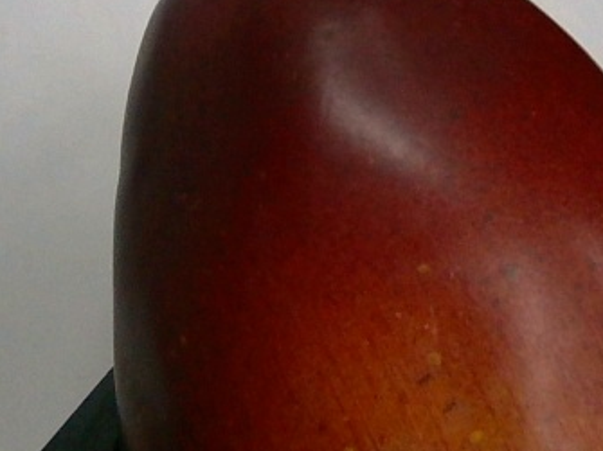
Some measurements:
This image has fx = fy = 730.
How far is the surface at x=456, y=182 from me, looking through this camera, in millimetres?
62 mm from the camera.
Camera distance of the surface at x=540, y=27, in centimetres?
Roughly 7 cm.
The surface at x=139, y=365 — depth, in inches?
It's roughly 3 in from the lens.
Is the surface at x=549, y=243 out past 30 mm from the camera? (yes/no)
Yes.
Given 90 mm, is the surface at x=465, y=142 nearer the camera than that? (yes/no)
Yes.
